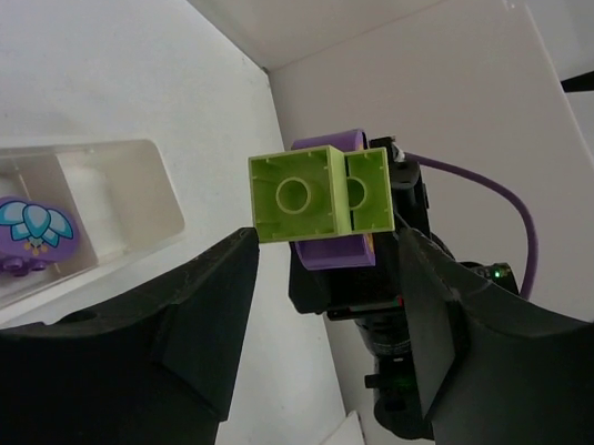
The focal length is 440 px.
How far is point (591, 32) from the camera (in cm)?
114.4
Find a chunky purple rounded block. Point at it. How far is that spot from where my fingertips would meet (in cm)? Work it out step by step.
Where the fingertips would meet: at (334, 236), depth: about 14.9 cm
Chunky purple rounded block: at (33, 233), depth: about 27.4 cm
Ahead = object depth - fingertip depth = 27.4 - 14.9 = 12.5 cm
Right of the fingertips: about -19.7 cm
Down from the fingertips: about 1.2 cm
Distance = sqrt(ahead^2 + right^2 + down^2) = sqrt(12.5^2 + (-19.7)^2 + 1.2^2) = 23.4 cm
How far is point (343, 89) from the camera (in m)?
0.915
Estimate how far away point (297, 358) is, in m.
0.639
